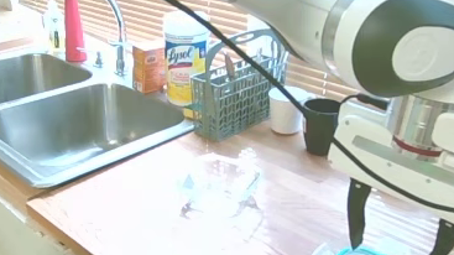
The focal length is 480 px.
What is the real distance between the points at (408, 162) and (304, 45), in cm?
17.0
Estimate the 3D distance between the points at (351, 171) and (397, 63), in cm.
20.0
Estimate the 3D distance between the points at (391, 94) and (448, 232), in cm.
18.5
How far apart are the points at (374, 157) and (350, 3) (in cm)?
19.7
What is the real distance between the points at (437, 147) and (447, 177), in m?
0.033
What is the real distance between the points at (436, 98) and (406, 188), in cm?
11.3
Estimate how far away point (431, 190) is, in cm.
49.7
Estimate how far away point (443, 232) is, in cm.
50.8
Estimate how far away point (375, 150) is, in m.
0.535
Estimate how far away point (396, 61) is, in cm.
38.1
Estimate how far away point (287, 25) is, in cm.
47.1
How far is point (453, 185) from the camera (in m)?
0.479
